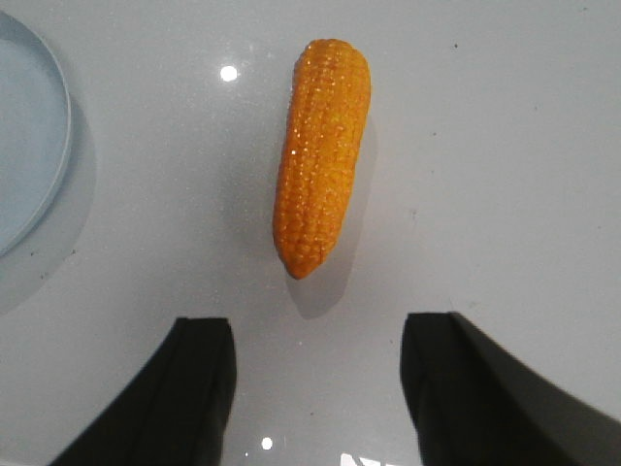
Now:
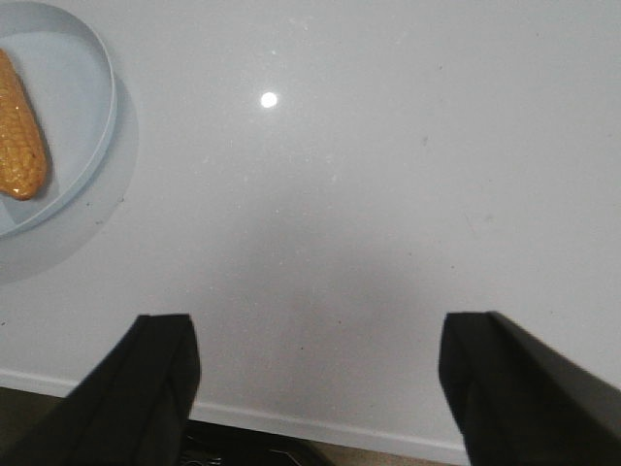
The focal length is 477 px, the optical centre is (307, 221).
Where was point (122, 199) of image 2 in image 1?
[73, 250]
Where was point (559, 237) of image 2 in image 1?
[541, 333]
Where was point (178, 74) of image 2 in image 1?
[146, 106]
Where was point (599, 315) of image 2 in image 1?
hidden
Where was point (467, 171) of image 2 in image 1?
[454, 252]
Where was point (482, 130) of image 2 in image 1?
[473, 208]
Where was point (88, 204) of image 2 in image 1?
[33, 253]
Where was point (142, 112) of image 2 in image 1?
[101, 147]
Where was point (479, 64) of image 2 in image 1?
[475, 134]
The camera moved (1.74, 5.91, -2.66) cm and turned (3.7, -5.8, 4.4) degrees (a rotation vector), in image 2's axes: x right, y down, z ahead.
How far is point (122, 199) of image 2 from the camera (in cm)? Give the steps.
Match in image 1: (73, 250)
Lens distortion: small
Without the rotation = (73, 250) rotated by (-3.7, 5.8, -4.4) degrees = (133, 295)
Parallax in y = 295 - 199 = 96 px
Pixels from centre = 295 - 221 = 74 px
Depth = (focal length · move down - pixels from centre · move ahead) / parallax = (477 · 5.91 - 74 · (-2.66)) / 96 = (2819.07 - (-196.84)) / 96 = 3015.91 / 96 = 31.4 cm
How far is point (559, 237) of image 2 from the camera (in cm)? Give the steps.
Match in image 1: (541, 333)
Lens distortion: small
Without the rotation = (541, 333) rotated by (-3.7, 5.8, -4.4) degrees = (619, 352)
Parallax in y = 352 - 237 = 115 px
Pixels from centre = 352 - 221 = 131 px
Depth = (focal length · move down - pixels from centre · move ahead) / parallax = (477 · 5.91 - 131 · (-2.66)) / 115 = (2819.07 - (-348.46)) / 115 = 3167.53 / 115 = 27.5 cm
